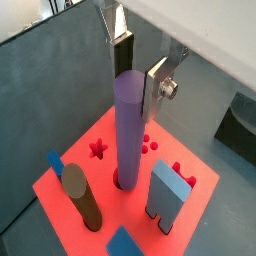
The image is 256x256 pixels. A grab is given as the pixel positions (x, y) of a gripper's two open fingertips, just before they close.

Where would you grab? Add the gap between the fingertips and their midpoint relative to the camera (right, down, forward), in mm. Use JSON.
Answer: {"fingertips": [[146, 177], [187, 215]], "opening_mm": 55, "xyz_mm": [48, 58, 183]}

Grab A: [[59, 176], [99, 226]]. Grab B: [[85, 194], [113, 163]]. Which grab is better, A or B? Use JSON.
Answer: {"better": "A", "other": "finger_hits_object"}

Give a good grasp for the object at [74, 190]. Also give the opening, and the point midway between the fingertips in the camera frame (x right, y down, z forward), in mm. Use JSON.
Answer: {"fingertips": [[65, 211], [96, 178]], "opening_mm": 45, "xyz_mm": [-52, 59, 187]}

